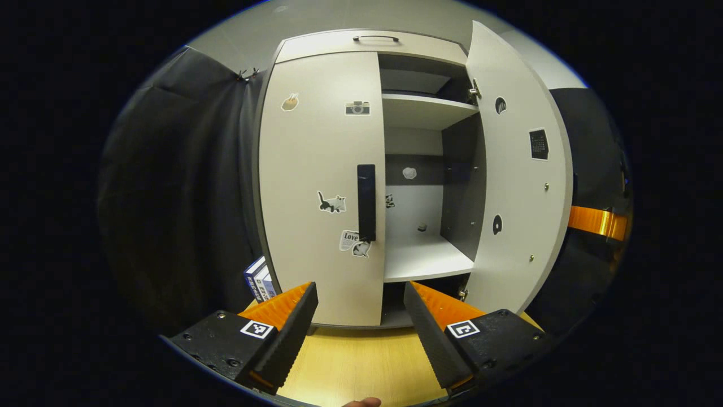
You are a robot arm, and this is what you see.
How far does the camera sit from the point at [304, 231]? About 13.4 in
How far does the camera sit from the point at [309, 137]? About 12.0 in
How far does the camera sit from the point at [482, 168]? About 13.9 in
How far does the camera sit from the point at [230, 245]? About 26.6 in
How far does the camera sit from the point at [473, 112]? About 13.0 in
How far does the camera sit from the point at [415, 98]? About 12.9 in
